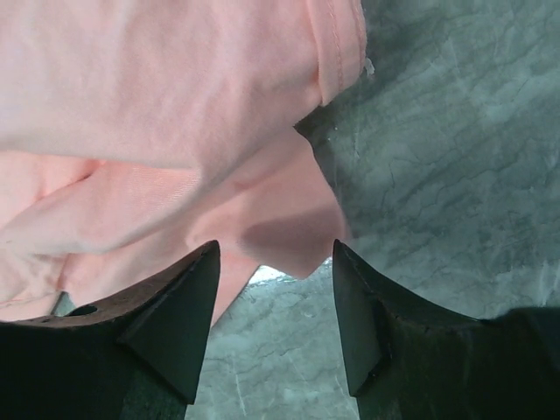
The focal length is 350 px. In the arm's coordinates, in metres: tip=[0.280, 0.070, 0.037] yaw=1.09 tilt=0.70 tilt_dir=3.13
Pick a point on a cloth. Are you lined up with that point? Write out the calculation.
Cloth: at (150, 144)
Going straight down, the gripper lands at: (288, 238)
Gap right in the picture: about -0.033 m
Gap up in the picture: about 0.047 m
Picture right, in the arm's axes = (cos(yaw), sin(yaw)) = (cos(1.09), sin(1.09)) = (0.462, 0.887)
Picture up, in the arm's axes = (-sin(yaw), cos(yaw)) = (-0.887, 0.462)
Move = gap right * picture right + gap up * picture up = -0.033 * (0.462, 0.887) + 0.047 * (-0.887, 0.462) = (-0.057, -0.008) m
Target = tip + move = (0.280, 0.070) + (-0.057, -0.008) = (0.223, 0.062) m
Distance to move = sqrt((-0.057)^2 + (-0.008)^2) = 0.058 m
Lined up (within 0.02 m)? 0.058 >= 0.02, so no
